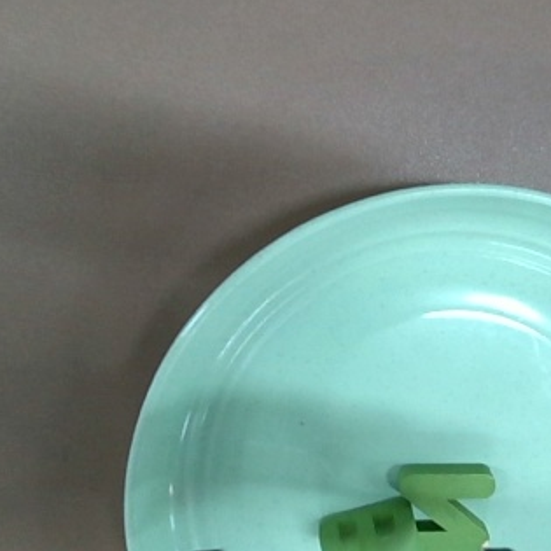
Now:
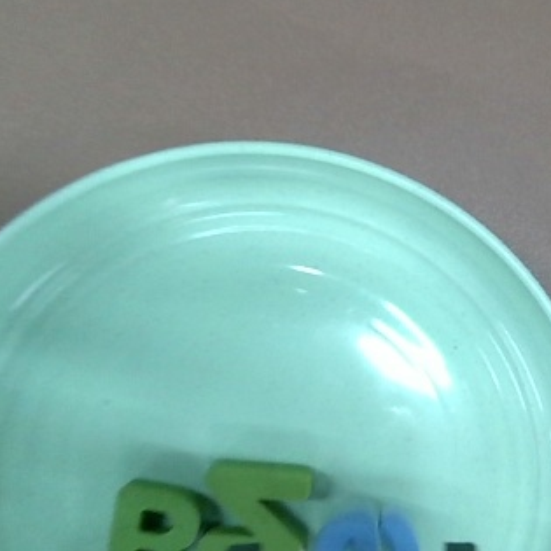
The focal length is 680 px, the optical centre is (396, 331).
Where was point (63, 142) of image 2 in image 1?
[238, 185]
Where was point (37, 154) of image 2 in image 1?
[215, 199]
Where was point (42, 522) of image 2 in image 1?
[258, 528]
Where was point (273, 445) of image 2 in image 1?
[453, 446]
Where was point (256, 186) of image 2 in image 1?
[432, 219]
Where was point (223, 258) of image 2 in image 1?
[399, 284]
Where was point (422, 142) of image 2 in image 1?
out of view
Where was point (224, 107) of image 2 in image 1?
[385, 136]
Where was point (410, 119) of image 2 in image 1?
out of view
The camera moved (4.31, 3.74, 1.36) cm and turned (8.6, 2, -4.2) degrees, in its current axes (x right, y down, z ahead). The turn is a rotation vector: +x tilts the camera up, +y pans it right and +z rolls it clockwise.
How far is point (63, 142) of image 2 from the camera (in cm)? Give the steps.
In image 1: (238, 185)
Lens distortion: small
Without the rotation = (238, 185) rotated by (-8.6, -2, 4.2) degrees = (224, 277)
Parallax in x = 224 − 63 = 161 px
Pixels from centre = 224 − 396 = -172 px
Depth = (focal length × move right − pixels from centre × move ahead) / parallax = (680 × 4.31 − (-172) × 1.36) / 161 = (2930.8 − (-233.92)) / 161 = 3164.72 / 161 = 19.7 cm
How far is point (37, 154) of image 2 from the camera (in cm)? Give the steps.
In image 1: (215, 199)
Lens distortion: small
Without the rotation = (215, 199) rotated by (-8.6, -2, 4.2) degrees = (199, 288)
Parallax in x = 199 − 37 = 162 px
Pixels from centre = 199 − 396 = -197 px
Depth = (focal length × move right − pixels from centre × move ahead) / parallax = (680 × 4.31 − (-197) × 1.36) / 162 = (2930.8 − (-267.92)) / 162 = 3198.72 / 162 = 19.7 cm
